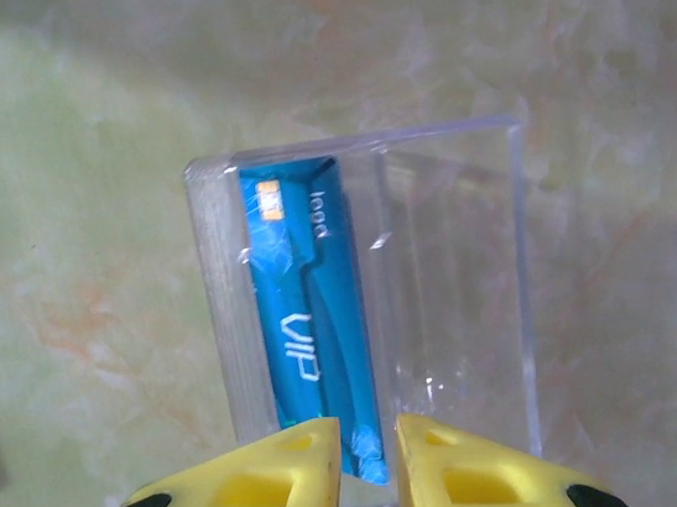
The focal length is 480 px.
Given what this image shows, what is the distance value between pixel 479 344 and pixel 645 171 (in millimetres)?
95

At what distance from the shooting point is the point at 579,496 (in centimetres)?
5.9

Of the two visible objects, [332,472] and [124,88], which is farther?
[124,88]

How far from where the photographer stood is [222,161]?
6.33 inches

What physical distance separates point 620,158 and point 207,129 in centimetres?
15.4

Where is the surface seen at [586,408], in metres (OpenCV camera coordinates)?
(0.104, 0.065, 0.198)

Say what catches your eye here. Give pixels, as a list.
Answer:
- clear tray (456,324)

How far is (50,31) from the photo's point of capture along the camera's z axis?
0.484 feet

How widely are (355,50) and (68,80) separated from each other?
0.298 ft

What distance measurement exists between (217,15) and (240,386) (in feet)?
0.411

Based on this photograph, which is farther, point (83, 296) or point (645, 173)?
point (645, 173)

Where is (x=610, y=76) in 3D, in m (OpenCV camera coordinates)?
(0.103, -0.067, 0.175)

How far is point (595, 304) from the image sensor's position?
19.0cm

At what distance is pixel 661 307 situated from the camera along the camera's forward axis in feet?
0.641

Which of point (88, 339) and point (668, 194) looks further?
point (668, 194)

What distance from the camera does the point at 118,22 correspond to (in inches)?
5.89

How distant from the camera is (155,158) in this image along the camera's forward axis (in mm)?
158

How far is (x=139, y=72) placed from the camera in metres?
0.153
